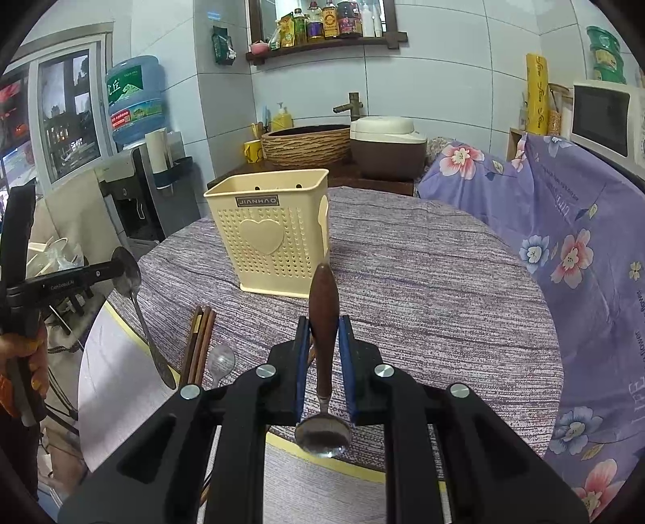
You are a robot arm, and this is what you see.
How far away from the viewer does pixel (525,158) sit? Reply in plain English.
The camera is separated from pixel (525,158) by 645 mm.
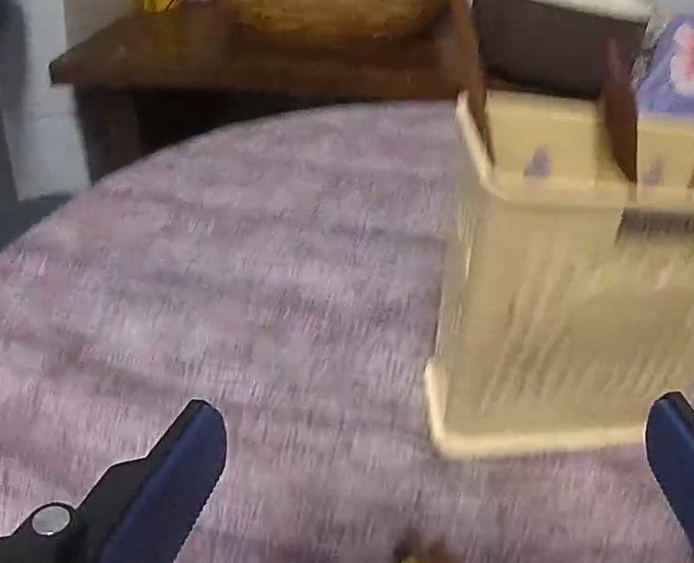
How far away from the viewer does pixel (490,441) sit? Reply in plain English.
The camera is separated from pixel (490,441) by 266 mm.
